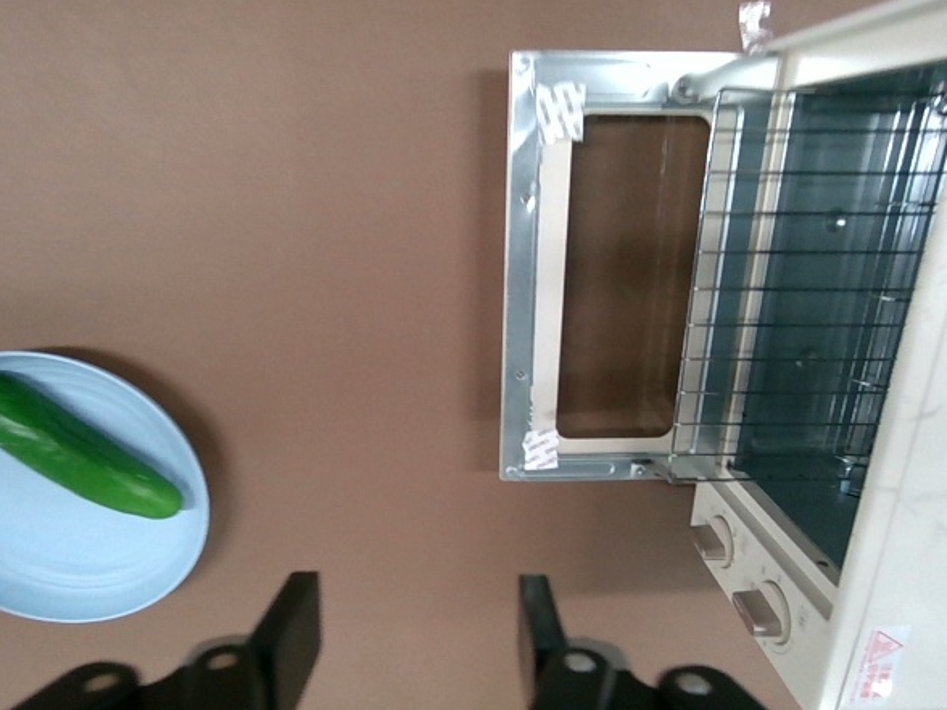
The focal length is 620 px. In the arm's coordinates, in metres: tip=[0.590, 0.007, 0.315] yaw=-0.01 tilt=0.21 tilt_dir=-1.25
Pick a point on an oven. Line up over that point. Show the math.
Oven: pixel (741, 300)
Going straight down, the gripper lands at: (425, 315)
Gap right in the image ≈ 0.217 m
Gap up in the image ≈ 0.013 m
Image right, in the arm's axes = (cos(yaw), sin(yaw)) = (cos(-0.01), sin(-0.01)) = (1.000, -0.010)
Image up, in the arm's axes = (-sin(yaw), cos(yaw)) = (0.010, 1.000)
Move = gap right * image right + gap up * image up = 0.217 * (1.000, -0.010) + 0.013 * (0.010, 1.000) = (0.217, 0.011) m
Target = tip + move = (0.590, 0.007) + (0.217, 0.011) = (0.807, 0.018) m
Distance to move = sqrt(0.217^2 + 0.011^2) = 0.217 m
Lined up before moving (within 0.02 m)? 0.217 >= 0.02, so no
